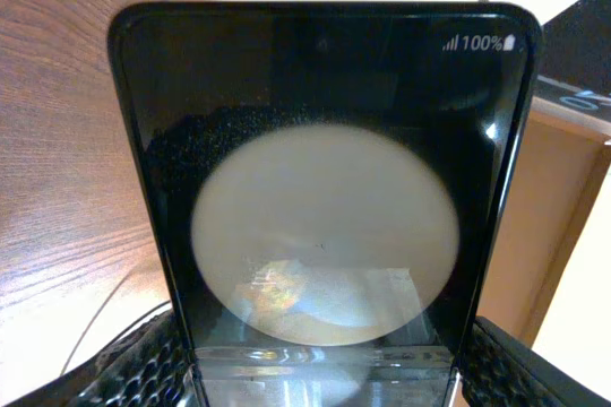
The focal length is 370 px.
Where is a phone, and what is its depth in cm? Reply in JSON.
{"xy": [326, 114], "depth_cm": 6.7}
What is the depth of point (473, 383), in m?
0.089
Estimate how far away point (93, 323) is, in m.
0.355
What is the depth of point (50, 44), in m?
0.207
